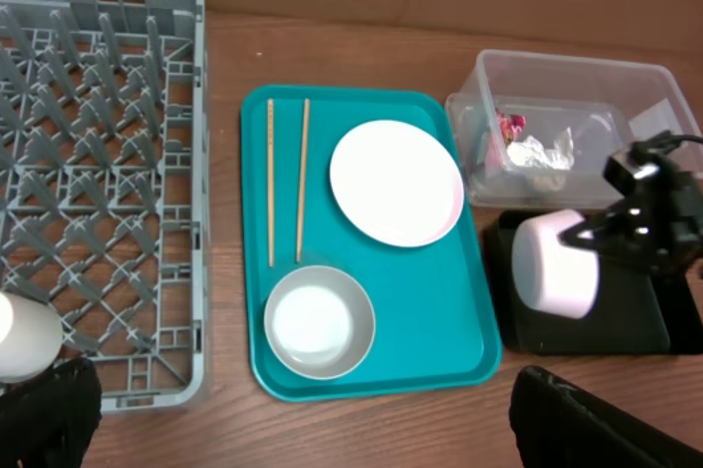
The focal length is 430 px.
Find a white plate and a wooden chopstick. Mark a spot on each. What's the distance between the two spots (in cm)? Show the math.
White plate: pixel (395, 182), depth ≈ 58.7 cm
Wooden chopstick: pixel (304, 131), depth ≈ 59.1 cm
Gap in the image plane ≈ 14.3 cm
Depth gap = 59.1 - 58.7 = 0.4 cm
Total distance = √(gap in the image plane² + depth gap²) = √(14.3² + 0.4²) = 14.3 cm
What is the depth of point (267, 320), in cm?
45.3
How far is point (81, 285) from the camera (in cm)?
40.6
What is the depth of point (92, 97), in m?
0.48
